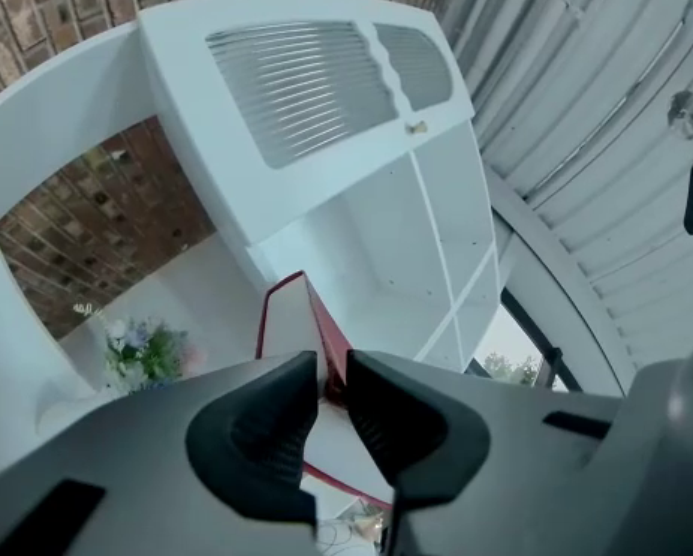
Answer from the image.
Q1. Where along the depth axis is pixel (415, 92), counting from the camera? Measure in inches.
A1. about 13.5in

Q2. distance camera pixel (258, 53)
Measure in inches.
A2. about 7.2in

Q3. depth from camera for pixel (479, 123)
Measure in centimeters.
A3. about 94.6cm

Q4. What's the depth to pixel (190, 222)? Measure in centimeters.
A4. about 77.0cm

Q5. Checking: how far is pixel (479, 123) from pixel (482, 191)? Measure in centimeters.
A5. about 69.6cm

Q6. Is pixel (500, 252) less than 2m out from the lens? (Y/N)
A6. Y

